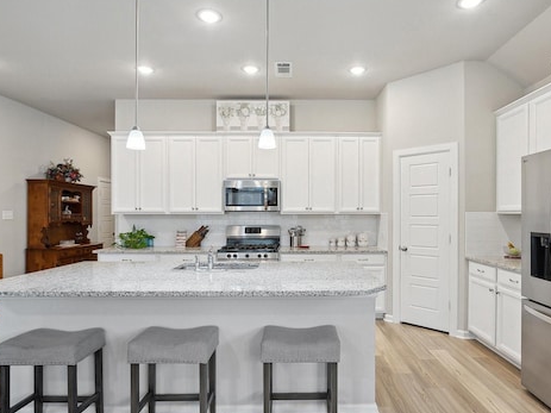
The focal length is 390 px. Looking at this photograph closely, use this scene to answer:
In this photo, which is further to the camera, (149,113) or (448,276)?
(149,113)

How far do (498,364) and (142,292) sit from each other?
300 centimetres

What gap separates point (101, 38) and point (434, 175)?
11.7ft

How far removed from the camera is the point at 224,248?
506 centimetres

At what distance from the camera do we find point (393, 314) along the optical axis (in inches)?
181

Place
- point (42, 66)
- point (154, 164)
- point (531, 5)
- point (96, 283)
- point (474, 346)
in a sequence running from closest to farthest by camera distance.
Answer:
point (96, 283), point (531, 5), point (474, 346), point (42, 66), point (154, 164)

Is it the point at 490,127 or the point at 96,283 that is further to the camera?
the point at 490,127

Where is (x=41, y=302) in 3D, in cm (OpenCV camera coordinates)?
(-143, 59, 251)

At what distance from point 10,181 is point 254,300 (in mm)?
4748

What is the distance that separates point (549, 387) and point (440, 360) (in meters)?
1.06

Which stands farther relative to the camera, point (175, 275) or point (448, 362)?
point (448, 362)

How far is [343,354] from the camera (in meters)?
2.41

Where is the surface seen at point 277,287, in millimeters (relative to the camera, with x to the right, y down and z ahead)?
(17, 451, 2173)

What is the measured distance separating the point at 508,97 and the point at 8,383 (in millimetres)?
4828

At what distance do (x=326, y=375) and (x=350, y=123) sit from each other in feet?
12.3

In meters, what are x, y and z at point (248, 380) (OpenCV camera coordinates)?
(-0.17, 1.10, 2.47)

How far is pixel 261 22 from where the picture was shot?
11.0 feet

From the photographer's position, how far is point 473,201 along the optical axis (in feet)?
13.0

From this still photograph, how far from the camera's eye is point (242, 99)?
5414mm

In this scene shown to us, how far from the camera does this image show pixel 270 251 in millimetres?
4822

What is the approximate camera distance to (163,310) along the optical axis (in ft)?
8.14

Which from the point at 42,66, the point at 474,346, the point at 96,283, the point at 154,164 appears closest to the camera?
the point at 96,283

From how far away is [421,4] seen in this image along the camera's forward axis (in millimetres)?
2994
